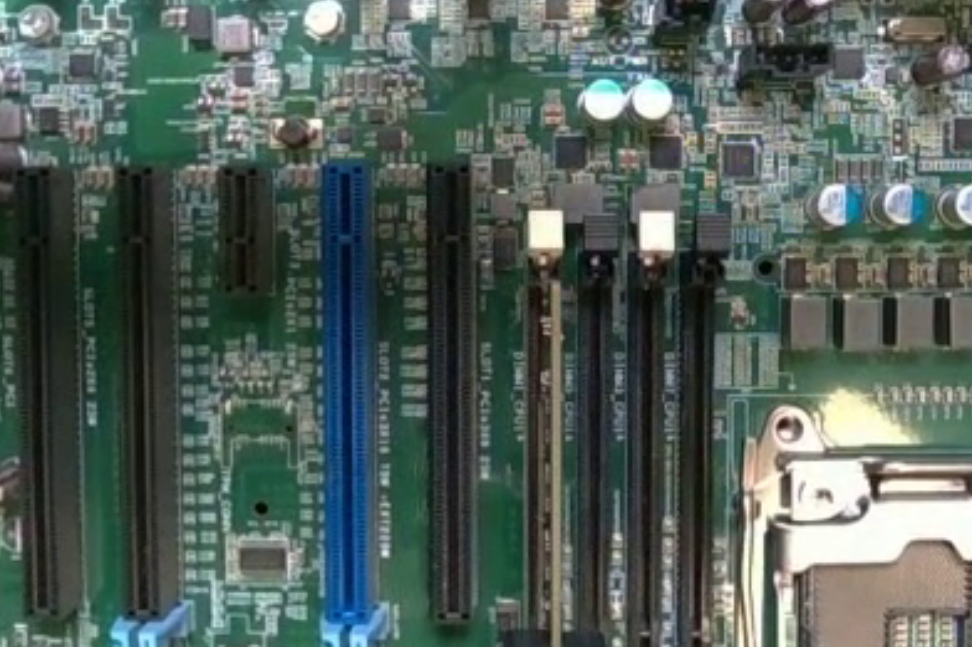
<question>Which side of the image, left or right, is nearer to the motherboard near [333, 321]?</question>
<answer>left</answer>
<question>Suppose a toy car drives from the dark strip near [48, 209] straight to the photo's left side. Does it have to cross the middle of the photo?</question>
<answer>no</answer>
